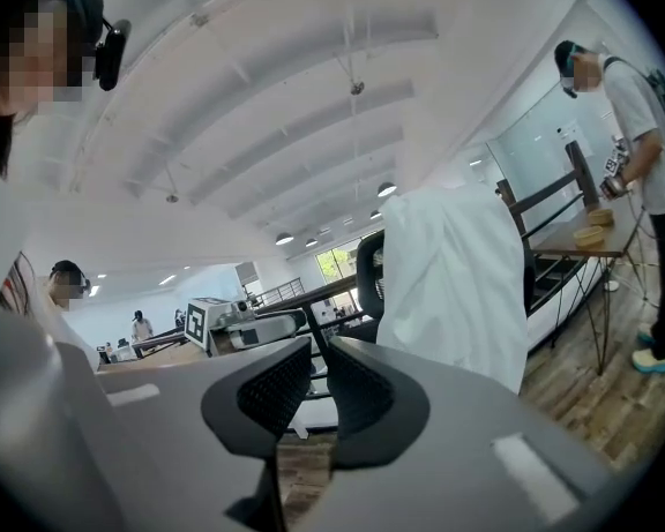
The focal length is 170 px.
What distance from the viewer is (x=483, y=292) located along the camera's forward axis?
166 millimetres

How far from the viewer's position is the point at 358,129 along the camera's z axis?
10.667 ft

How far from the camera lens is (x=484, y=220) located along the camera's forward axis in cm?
17.9

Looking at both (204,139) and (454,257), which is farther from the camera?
(204,139)

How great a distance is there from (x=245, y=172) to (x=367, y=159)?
3.294 meters

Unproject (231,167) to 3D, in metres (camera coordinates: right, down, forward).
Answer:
(-2.077, -2.014, 2.952)

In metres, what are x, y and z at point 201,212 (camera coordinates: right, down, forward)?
(-3.173, -1.258, 3.477)

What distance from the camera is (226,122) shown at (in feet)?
6.326

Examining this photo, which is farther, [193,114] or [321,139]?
[321,139]

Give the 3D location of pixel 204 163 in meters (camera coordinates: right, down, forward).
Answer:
(-2.360, -1.889, 2.454)

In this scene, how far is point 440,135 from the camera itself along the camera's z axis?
2.702m

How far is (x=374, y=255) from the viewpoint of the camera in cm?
33.1

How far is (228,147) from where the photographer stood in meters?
2.414

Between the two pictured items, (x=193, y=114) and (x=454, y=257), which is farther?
(x=193, y=114)

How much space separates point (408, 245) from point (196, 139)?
3.251 meters

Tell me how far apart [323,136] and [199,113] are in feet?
8.040

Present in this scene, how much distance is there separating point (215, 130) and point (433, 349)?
3432mm

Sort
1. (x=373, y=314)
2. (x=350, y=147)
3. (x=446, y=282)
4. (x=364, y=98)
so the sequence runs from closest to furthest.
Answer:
(x=446, y=282) → (x=373, y=314) → (x=364, y=98) → (x=350, y=147)

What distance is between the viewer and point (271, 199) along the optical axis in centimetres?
453.9

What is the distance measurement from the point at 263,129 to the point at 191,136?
1250 mm

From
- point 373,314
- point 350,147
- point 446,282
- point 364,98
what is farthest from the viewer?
point 350,147

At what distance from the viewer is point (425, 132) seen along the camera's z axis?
302.0cm

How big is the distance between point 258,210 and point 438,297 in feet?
17.813
